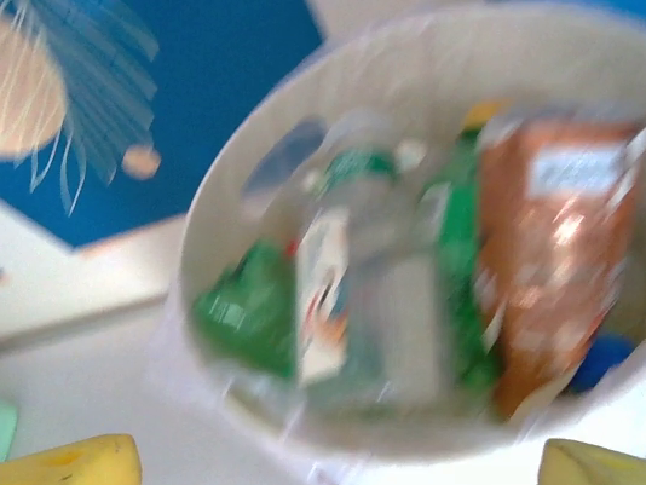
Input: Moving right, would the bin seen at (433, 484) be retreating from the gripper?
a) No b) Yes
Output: b
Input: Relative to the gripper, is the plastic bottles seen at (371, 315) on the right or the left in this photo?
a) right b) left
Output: a
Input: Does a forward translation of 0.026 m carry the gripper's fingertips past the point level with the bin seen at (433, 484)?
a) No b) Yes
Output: a
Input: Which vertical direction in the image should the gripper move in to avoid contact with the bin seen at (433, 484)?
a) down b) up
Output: b
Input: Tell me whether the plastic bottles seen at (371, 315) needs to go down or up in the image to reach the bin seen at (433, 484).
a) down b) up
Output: a
